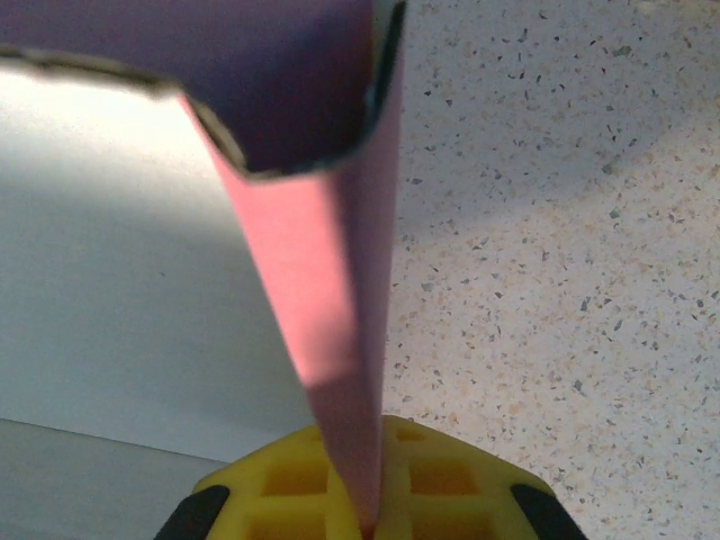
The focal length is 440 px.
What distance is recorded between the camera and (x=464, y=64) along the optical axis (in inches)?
6.32

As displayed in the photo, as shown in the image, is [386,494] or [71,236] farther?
[71,236]

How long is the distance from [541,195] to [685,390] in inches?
3.89

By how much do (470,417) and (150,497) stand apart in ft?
0.405

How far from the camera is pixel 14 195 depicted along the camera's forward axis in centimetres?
15.3

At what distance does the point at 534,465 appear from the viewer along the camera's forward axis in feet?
0.565

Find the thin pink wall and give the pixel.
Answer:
(326, 293)

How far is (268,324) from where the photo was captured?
0.531 ft

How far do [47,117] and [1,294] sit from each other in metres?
0.064

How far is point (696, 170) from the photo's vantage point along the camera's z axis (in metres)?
0.169

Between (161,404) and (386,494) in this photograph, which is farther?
(161,404)

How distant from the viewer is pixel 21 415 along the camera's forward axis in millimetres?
156

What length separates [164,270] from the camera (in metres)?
0.158

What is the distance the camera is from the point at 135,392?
0.158 m

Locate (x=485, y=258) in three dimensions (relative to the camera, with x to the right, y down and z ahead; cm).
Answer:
(4.7, -0.6, 16.6)

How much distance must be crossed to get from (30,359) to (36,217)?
5.1cm

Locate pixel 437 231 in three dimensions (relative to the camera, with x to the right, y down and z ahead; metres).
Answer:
(0.028, -0.016, 0.164)
